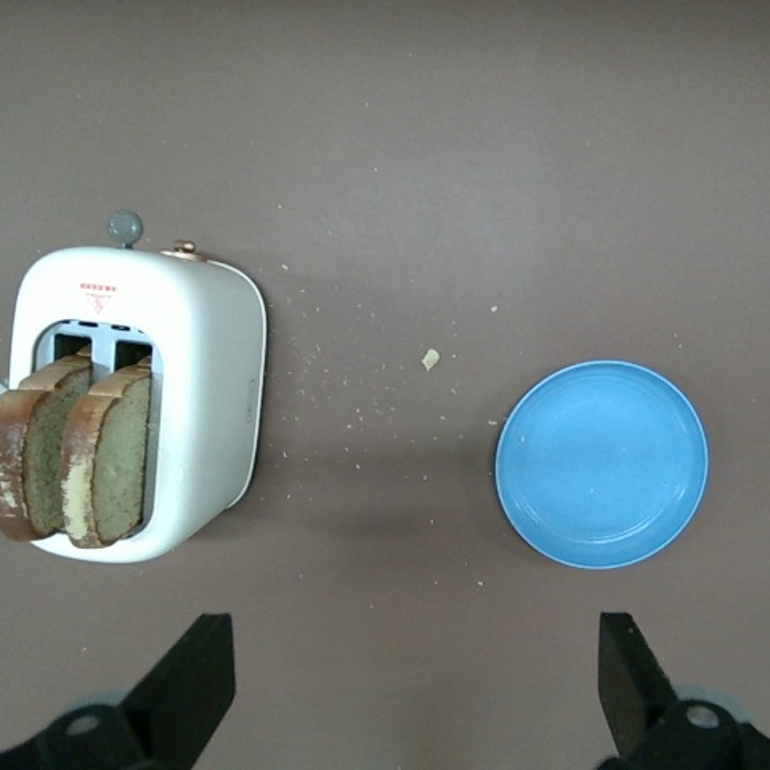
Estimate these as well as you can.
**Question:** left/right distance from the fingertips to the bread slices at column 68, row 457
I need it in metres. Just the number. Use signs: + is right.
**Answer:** -0.213

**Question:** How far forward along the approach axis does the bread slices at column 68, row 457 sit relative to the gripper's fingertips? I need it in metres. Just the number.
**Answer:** 0.190

